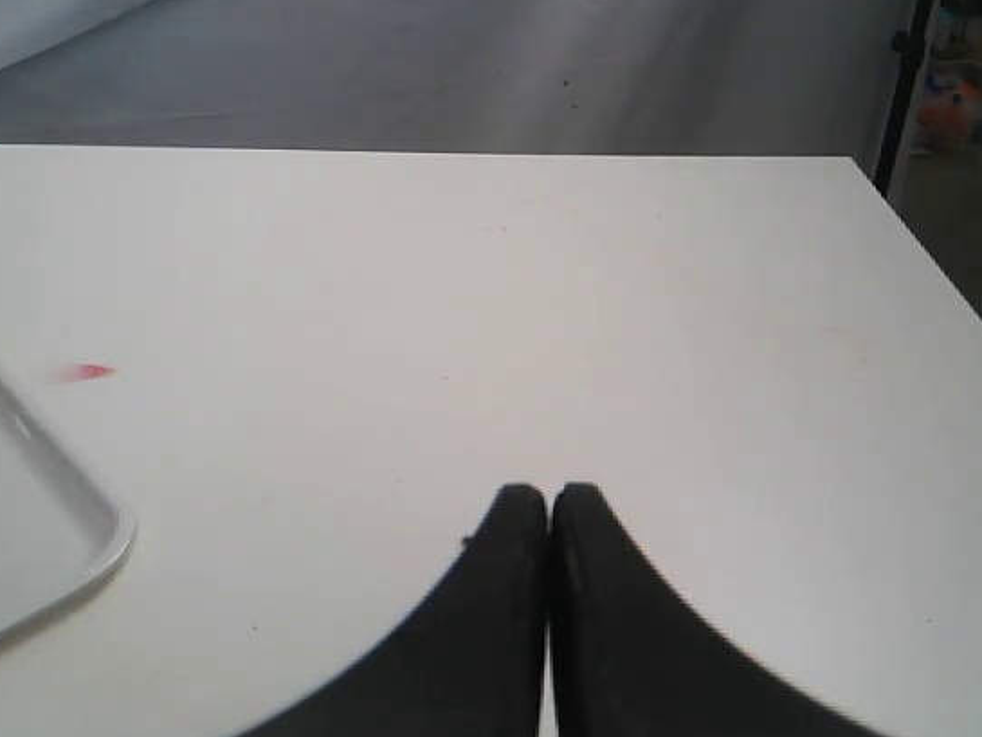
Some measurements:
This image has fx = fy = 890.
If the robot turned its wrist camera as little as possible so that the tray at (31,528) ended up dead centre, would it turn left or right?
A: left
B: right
A
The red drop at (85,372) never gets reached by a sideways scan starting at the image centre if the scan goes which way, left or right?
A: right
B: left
A
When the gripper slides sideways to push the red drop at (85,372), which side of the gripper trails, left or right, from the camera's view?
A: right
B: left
A
